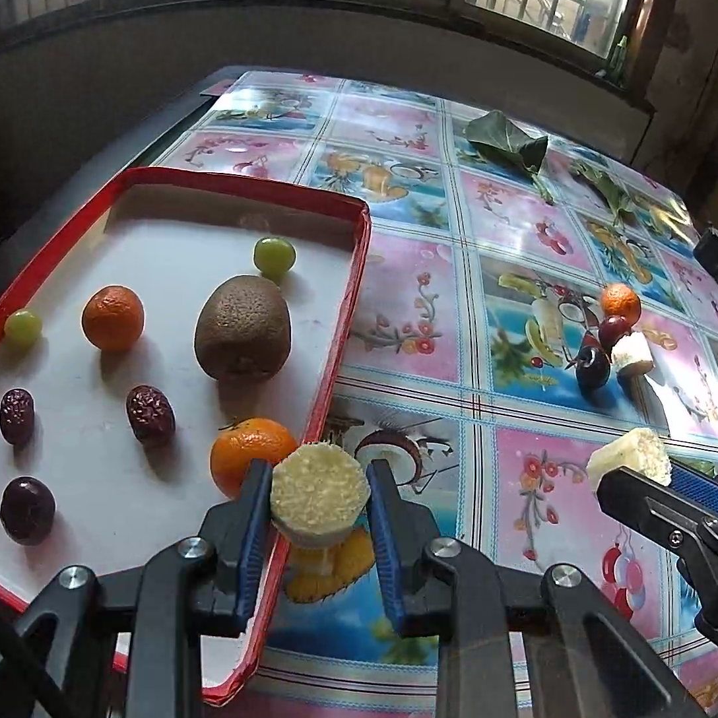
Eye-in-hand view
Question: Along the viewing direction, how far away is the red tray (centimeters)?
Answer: roughly 20.3 centimetres

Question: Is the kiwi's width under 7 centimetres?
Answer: yes

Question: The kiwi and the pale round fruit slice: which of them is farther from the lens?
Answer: the kiwi

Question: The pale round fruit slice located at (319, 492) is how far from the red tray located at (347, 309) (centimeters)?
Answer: roughly 11.4 centimetres

